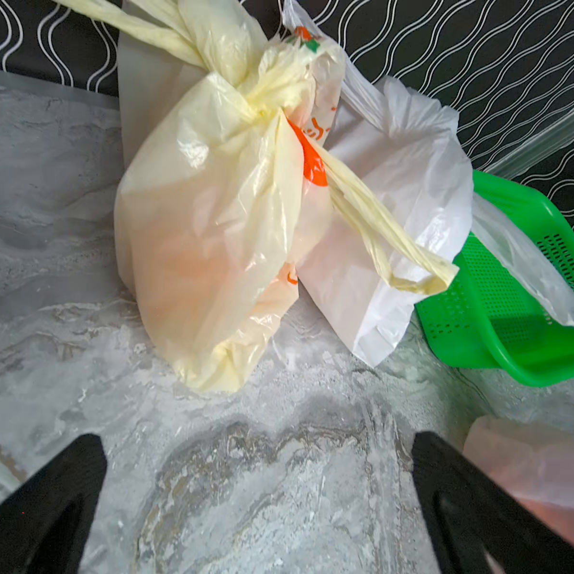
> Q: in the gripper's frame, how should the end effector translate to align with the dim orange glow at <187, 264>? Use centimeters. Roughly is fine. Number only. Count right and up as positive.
[-4, 1]
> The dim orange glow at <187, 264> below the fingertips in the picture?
No
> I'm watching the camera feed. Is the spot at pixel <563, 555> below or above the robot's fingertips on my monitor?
Below
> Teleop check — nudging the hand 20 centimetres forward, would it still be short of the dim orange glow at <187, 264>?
No
